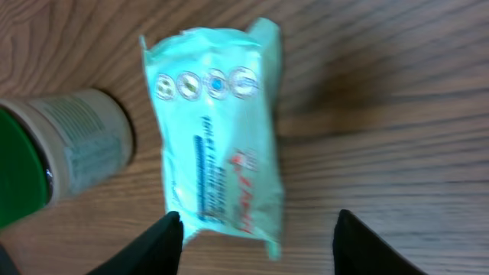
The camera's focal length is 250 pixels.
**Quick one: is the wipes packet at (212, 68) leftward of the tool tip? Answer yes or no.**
Yes.

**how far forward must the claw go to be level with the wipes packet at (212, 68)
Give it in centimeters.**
Roughly 4.7 cm ahead of the tips.

